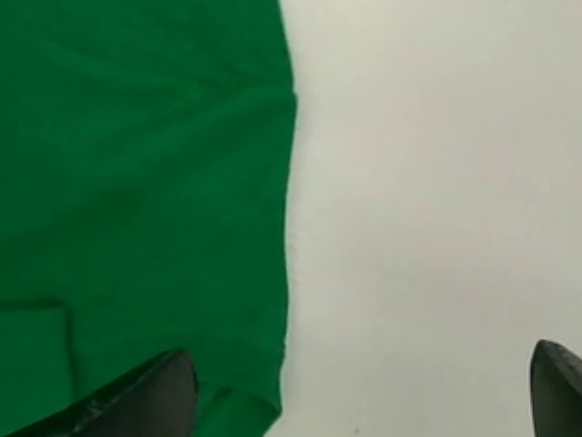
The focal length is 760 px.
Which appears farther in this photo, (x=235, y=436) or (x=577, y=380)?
(x=235, y=436)

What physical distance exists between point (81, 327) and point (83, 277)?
0.018 metres

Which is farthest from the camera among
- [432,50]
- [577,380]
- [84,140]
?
[432,50]

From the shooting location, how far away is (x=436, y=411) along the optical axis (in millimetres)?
344

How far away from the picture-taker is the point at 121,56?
0.283m

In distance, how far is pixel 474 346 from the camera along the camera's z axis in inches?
13.68

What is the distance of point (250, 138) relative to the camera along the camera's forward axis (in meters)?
0.299

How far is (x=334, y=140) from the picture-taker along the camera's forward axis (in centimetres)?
31.4

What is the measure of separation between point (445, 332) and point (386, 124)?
0.326 feet

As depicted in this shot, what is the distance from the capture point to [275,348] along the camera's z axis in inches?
12.02

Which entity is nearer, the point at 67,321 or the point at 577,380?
the point at 577,380

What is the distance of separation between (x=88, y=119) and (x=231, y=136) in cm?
5.2

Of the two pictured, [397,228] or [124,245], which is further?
[397,228]

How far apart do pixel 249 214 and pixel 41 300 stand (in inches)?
3.21

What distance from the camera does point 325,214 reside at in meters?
0.316

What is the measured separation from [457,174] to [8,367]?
197 millimetres

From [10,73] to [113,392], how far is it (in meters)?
0.181

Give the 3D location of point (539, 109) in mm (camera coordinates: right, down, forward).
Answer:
(117, -51, 346)

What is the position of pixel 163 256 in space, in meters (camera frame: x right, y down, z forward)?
(-0.047, 0.015, 0.291)

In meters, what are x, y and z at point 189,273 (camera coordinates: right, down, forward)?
(-0.038, 0.021, 0.294)

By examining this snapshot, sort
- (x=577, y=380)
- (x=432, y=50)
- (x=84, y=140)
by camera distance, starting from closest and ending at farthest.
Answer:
(x=577, y=380) < (x=84, y=140) < (x=432, y=50)

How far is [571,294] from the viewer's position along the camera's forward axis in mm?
364

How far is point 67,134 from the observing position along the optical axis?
0.913ft
